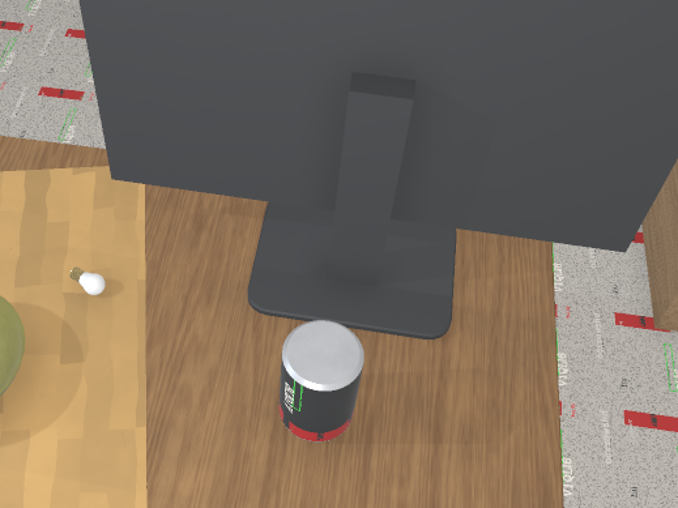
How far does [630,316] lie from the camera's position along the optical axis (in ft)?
6.837

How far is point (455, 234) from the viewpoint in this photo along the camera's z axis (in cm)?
102.7

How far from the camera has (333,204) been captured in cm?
91.9

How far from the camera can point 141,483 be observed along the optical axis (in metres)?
0.824

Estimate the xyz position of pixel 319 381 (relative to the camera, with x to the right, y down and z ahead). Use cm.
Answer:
(-1.7, 11.2, 78.2)

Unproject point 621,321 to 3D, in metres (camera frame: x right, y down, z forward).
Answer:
(0.635, 0.154, 2.073)

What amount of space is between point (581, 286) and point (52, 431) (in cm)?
153.2

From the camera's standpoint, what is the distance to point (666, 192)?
2111 mm

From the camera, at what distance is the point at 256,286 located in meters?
0.961

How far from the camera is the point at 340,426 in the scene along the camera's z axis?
2.793ft

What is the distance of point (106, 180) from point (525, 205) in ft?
1.599

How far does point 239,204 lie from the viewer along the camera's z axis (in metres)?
1.043

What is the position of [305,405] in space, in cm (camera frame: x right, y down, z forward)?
(-3.1, 13.8, 80.9)

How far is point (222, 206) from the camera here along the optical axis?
1.038 metres
